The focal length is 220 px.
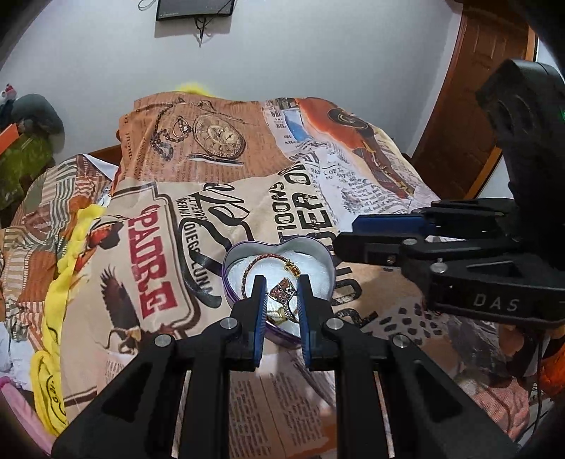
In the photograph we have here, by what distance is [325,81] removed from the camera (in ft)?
3.959

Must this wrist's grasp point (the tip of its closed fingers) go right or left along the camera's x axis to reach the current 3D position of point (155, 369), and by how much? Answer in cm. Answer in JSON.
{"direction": "left", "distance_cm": 4.0}

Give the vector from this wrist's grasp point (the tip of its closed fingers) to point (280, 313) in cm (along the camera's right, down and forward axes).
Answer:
(-0.2, 3.5, 3.7)

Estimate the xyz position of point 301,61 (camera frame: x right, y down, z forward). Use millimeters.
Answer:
(116, -1034, 1059)

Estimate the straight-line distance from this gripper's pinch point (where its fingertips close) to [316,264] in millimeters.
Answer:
79

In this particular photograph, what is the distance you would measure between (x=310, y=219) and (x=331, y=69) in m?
1.401

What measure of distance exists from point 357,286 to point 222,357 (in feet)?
0.601

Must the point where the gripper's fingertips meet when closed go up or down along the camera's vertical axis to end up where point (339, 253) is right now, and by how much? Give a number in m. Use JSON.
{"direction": "up", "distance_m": 0.019}

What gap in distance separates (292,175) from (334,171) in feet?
0.294

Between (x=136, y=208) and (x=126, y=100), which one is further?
(x=126, y=100)

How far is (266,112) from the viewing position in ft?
2.073

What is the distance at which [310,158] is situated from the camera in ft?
1.204

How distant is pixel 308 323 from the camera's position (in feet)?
0.267

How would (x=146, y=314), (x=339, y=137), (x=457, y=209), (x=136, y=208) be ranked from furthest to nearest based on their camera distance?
(x=339, y=137) → (x=136, y=208) → (x=146, y=314) → (x=457, y=209)

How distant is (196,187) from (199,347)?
0.350 m

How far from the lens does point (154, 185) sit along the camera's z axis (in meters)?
0.342

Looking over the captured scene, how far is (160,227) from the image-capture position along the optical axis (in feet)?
0.666

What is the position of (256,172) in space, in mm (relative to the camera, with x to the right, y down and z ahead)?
(-55, -114, 440)

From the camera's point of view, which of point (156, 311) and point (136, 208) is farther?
point (136, 208)

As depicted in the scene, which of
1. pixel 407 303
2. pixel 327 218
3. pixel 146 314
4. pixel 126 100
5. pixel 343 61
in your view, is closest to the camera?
pixel 146 314

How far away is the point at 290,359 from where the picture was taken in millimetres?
158

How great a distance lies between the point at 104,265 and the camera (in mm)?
162

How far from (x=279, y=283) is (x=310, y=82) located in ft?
4.700

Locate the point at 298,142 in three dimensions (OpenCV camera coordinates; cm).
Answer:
(4.1, -22.8, 55.0)

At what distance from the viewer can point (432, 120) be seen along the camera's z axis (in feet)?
5.089

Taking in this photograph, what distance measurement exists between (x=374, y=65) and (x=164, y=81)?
4.699 ft

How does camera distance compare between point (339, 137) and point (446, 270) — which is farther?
point (339, 137)
